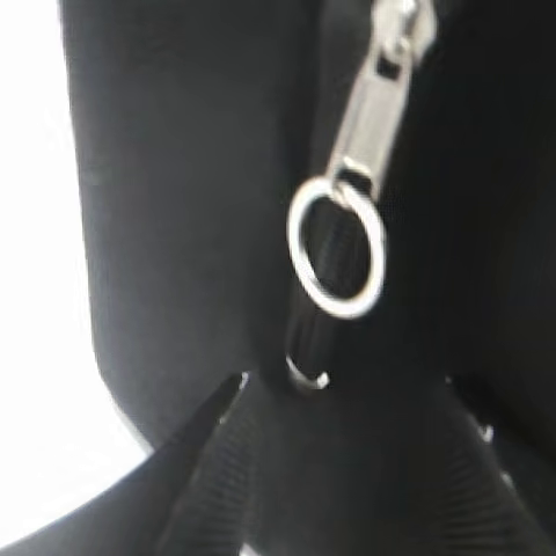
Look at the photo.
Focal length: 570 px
Is moving up or moving down in the wrist cam view what aims the gripper at the zipper at 368,127?
Options: up | down

up

sideways offset the zipper at 368,127 vs gripper

3mm to the right.

Please report the distance between the lens and the zipper at 368,127.
Options: 157mm | 254mm | 60mm | 97mm

97mm

